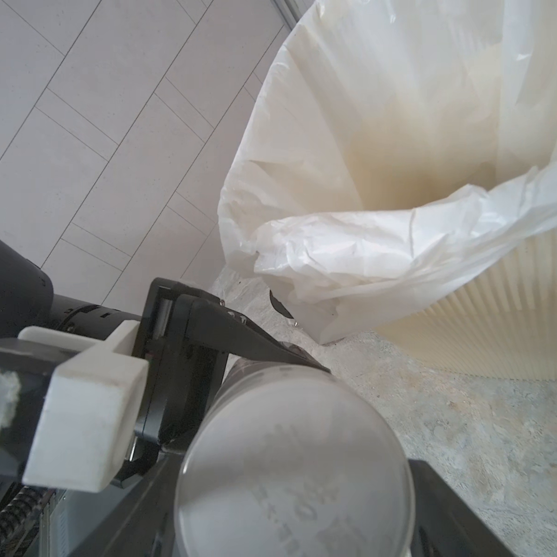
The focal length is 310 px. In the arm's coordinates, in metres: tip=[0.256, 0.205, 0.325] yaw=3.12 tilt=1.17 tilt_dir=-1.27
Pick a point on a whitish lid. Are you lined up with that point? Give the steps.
Whitish lid: pixel (292, 463)
Where the gripper would land if lowered vertically: (291, 473)
Gap right in the picture ≈ 0.010 m
Gap up in the picture ≈ 0.000 m
Picture right, in the arm's axes = (cos(yaw), sin(yaw)) = (cos(3.12), sin(3.12)) = (-1.000, 0.022)
Picture up, in the arm's axes = (-sin(yaw), cos(yaw)) = (-0.022, -1.000)
Move = gap right * picture right + gap up * picture up = 0.010 * (-1.000, 0.022) + 0.000 * (-0.022, -1.000) = (-0.010, 0.000) m
New position = tip + move = (0.256, 0.205) + (-0.010, 0.000) = (0.246, 0.205) m
Length of the move = sqrt((-0.010)^2 + 0.000^2) = 0.010 m
Lined up (within 0.02 m)? 0.010 < 0.02, so yes
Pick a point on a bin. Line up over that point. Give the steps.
Bin: pixel (533, 319)
Where the gripper would land if lowered vertically: (291, 473)
Gap right in the picture ≈ 0.082 m
Gap up in the picture ≈ 0.082 m
Picture right, in the arm's axes = (cos(yaw), sin(yaw)) = (cos(3.12), sin(3.12)) = (-1.000, 0.022)
Picture up, in the arm's axes = (-sin(yaw), cos(yaw)) = (-0.022, -1.000)
Move = gap right * picture right + gap up * picture up = 0.082 * (-1.000, 0.022) + 0.082 * (-0.022, -1.000) = (-0.084, -0.080) m
New position = tip + move = (0.256, 0.205) + (-0.084, -0.080) = (0.172, 0.125) m
Length of the move = sqrt((-0.084)^2 + (-0.080)^2) = 0.116 m
Lined up already (within 0.02 m)? 0.116 >= 0.02, so no
